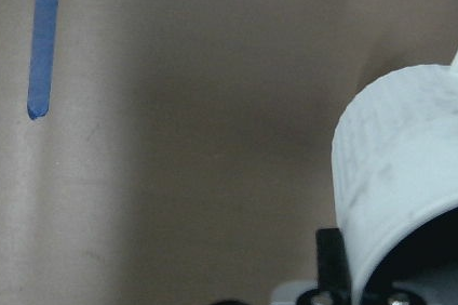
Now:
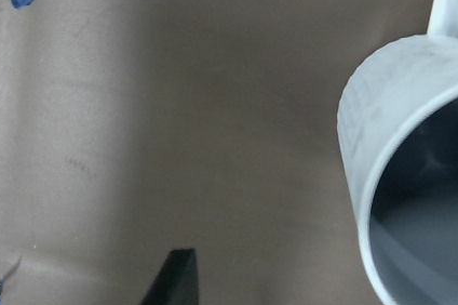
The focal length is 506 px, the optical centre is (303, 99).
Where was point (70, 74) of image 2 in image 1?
[83, 173]
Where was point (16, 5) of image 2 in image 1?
[33, 117]
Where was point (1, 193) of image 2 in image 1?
[23, 287]
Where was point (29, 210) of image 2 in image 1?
[50, 301]
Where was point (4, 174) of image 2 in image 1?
[26, 269]
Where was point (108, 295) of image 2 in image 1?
out of view
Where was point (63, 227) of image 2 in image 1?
out of view
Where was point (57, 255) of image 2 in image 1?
out of view
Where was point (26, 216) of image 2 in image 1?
out of view
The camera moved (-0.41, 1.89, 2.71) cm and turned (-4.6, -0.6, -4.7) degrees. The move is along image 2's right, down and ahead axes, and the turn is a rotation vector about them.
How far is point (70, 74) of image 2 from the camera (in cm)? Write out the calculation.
Same point in image 1: (83, 173)
Lens distortion: small
Without the rotation = (83, 173) rotated by (4.6, 0.6, 4.7) degrees = (87, 114)
Parallax in y = 114 - 74 = 40 px
Pixels from centre = 114 - 99 = 15 px
Depth = (focal length × move down - pixels from centre × move ahead) / parallax = (506 × 1.89 - 15 × 2.71) / 40 = (956.34 - 40.65) / 40 = 915.69 / 40 = 22.9 cm
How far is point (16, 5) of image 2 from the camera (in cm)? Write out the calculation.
Same point in image 1: (33, 117)
Lens distortion: small
Without the rotation = (33, 117) rotated by (4.6, 0.6, 4.7) degrees = (40, 55)
Parallax in y = 55 - 5 = 50 px
Pixels from centre = 55 - 99 = -44 px
Depth = (focal length × move down - pixels from centre × move ahead) / parallax = (506 × 1.89 - (-44) × 2.71) / 50 = (956.34 - (-119.24)) / 50 = 1075.58 / 50 = 21.5 cm
